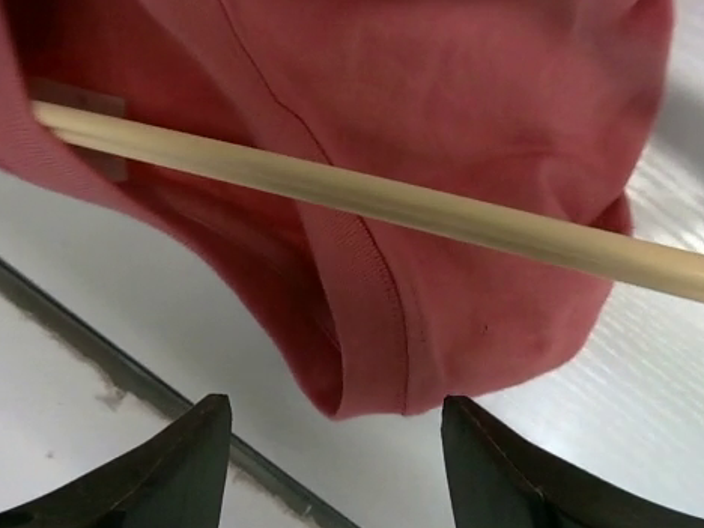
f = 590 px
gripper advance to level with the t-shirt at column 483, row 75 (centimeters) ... 8
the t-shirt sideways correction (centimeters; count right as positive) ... 4
